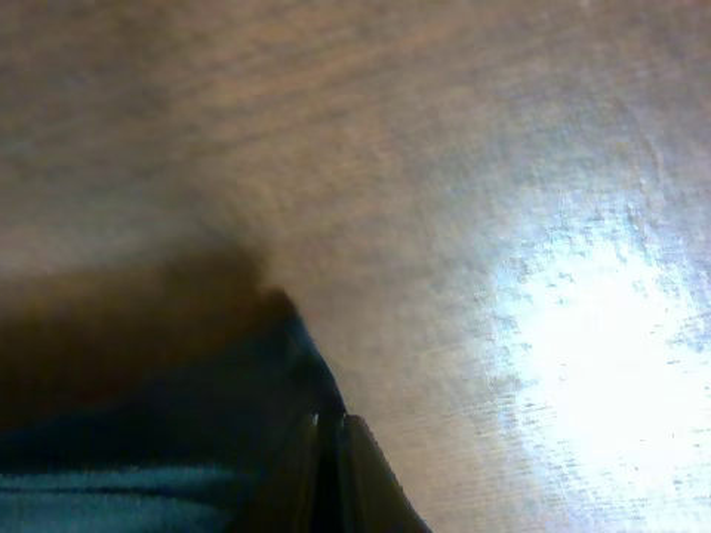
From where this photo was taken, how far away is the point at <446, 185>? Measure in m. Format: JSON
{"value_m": 0.108}
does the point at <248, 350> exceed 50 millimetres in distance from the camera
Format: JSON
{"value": true}
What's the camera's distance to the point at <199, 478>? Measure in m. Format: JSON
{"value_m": 0.143}
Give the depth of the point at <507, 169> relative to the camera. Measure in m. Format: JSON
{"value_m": 0.107}
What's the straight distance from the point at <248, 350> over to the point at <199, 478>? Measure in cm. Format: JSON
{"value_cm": 5.1}
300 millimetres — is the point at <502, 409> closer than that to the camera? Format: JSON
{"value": true}
